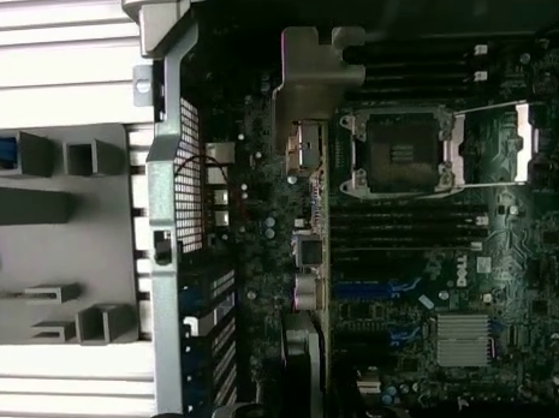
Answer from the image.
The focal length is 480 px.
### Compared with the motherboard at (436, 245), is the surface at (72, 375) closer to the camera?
No.

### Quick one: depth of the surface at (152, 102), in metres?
0.29 m.

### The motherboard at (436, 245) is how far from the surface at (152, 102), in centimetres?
26 cm.

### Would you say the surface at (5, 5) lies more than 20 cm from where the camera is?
Yes.

